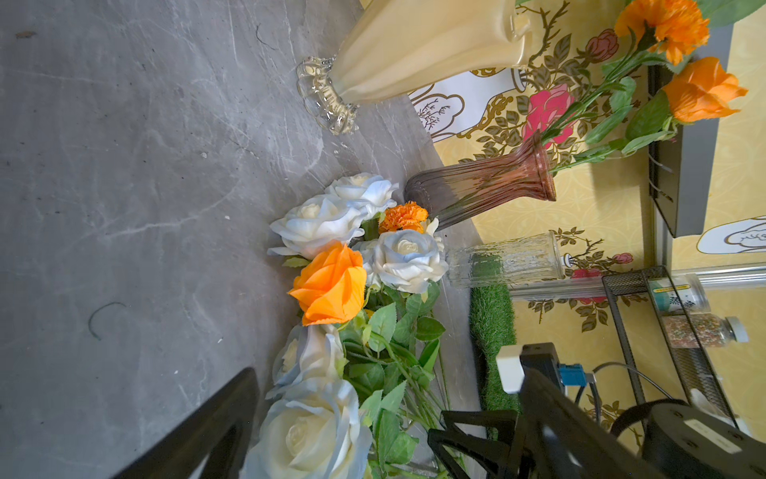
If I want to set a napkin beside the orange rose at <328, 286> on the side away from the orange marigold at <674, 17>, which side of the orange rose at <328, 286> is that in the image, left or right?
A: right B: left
B
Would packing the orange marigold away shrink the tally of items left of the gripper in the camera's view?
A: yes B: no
B
